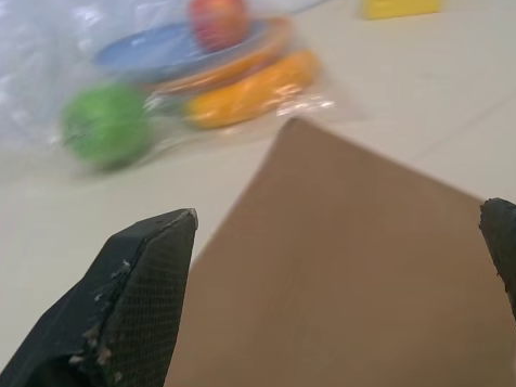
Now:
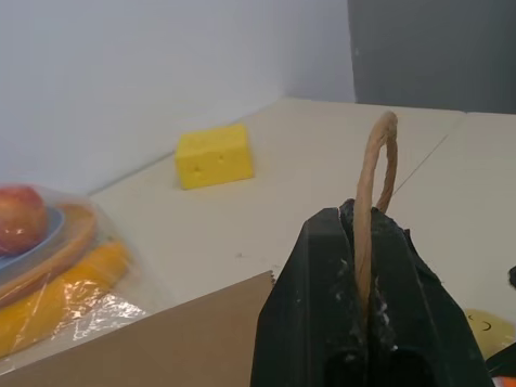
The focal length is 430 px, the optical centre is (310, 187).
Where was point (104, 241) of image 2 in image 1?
[299, 46]
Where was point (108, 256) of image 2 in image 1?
[303, 59]
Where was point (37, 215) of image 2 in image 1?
[245, 17]
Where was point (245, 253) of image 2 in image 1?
[429, 75]
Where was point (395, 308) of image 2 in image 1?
on the gripper
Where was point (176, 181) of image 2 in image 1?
[358, 12]
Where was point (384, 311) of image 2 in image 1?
on the gripper
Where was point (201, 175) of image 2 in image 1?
[386, 4]
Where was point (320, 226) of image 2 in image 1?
on the gripper
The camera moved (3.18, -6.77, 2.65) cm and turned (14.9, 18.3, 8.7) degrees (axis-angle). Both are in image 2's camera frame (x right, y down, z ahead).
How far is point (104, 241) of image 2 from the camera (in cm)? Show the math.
In image 1: (299, 46)
Lens distortion: small
With the camera's turn undone = (299, 46) rotated by (-14.9, -18.3, -8.7) degrees = (146, 172)
Disparity in y = 172 - 241 = -69 px
Pixels from centre = 172 - 187 = -15 px
Depth = (focal length * move down - pixels from centre * move ahead) / disparity = (430 * (-6.77) - (-15) * 2.65) / (-69) = (-2911.1 - (-39.75)) / (-69) = -2871.35 / (-69) = 41.6 cm
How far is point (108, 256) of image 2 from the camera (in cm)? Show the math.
In image 1: (303, 59)
Lens distortion: small
With the camera's turn undone = (303, 59) rotated by (-14.9, -18.3, -8.7) degrees = (151, 184)
Disparity in y = 184 - 256 = -72 px
Pixels from centre = 184 - 187 = -3 px
Depth = (focal length * move down - pixels from centre * move ahead) / disparity = (430 * (-6.77) - (-3) * 2.65) / (-72) = (-2911.1 - (-7.95)) / (-72) = -2903.15 / (-72) = 40.3 cm
